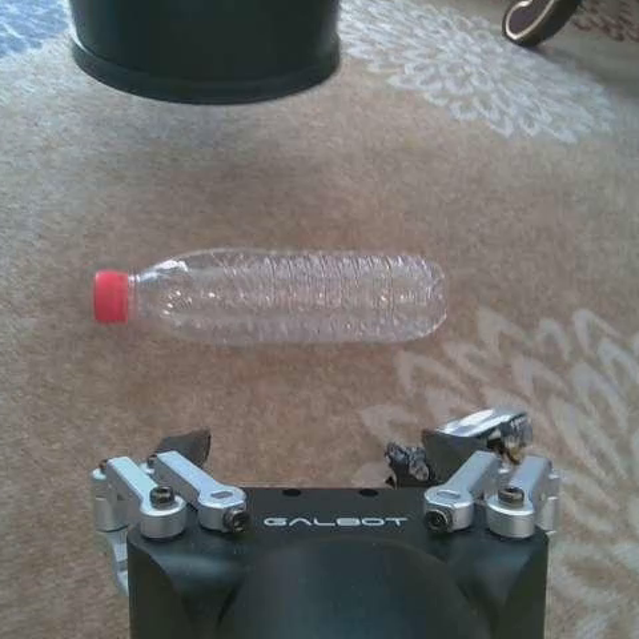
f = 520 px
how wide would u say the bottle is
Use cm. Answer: 5.9 cm
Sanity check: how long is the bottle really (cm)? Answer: 22.4 cm
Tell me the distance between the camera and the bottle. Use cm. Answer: 32.4 cm
